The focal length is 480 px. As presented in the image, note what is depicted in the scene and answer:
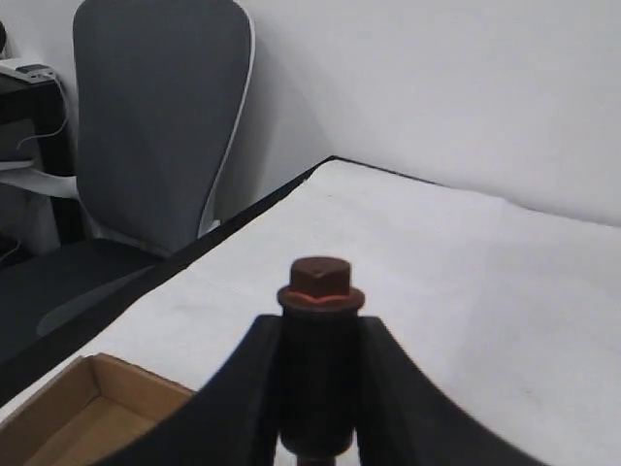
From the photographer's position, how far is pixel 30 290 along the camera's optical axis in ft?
3.23

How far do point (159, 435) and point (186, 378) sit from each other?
1.185 ft

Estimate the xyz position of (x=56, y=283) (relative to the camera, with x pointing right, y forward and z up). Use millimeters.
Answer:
(-528, 1003, -149)

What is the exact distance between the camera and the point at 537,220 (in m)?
0.67

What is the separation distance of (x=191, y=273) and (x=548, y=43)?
0.51 m

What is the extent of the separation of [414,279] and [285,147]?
0.42 meters

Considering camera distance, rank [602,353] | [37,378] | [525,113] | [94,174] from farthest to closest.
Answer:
[94,174]
[525,113]
[602,353]
[37,378]

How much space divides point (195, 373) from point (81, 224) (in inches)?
44.90

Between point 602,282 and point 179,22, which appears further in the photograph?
point 179,22

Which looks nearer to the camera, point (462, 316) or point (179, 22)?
point (462, 316)

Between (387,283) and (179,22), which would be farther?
(179,22)

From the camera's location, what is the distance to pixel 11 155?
1.15 m

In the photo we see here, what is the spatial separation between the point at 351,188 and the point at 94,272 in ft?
2.08

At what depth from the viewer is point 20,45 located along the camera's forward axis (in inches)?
45.60

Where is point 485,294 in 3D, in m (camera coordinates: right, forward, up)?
(0.188, 0.520, -0.089)

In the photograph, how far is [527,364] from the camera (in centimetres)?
43.6

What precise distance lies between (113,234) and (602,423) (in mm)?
1030

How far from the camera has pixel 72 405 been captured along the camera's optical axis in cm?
36.0

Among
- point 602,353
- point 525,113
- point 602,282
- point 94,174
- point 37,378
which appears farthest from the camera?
point 94,174

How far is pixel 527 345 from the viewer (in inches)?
18.04

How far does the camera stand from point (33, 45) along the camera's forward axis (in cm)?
113.5

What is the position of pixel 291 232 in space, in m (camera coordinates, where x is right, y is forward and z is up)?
(-0.025, 0.608, -0.026)

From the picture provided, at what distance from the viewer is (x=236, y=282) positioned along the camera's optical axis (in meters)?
0.51
